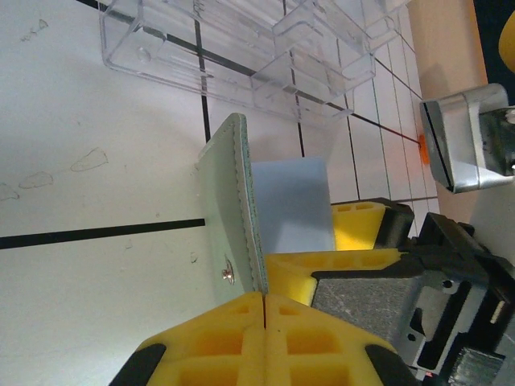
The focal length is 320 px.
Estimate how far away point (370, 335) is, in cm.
6.8
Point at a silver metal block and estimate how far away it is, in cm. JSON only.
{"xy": [467, 141], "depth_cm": 12.4}
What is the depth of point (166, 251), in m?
0.149
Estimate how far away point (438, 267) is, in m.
0.113
